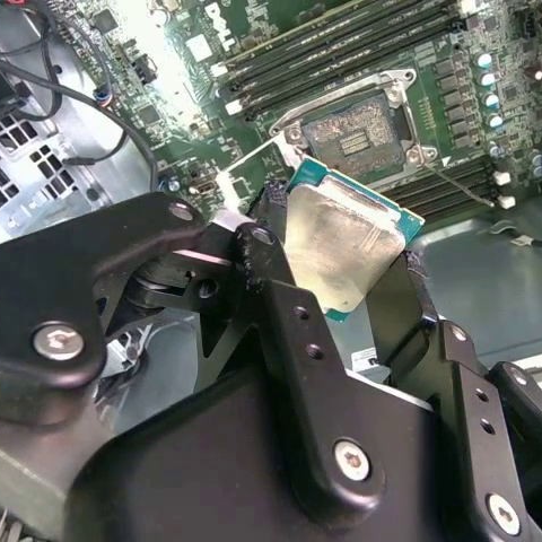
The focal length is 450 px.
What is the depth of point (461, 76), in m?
0.283
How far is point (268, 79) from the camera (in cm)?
28.6
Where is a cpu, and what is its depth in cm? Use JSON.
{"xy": [342, 253], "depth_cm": 14.7}
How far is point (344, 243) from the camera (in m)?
0.144
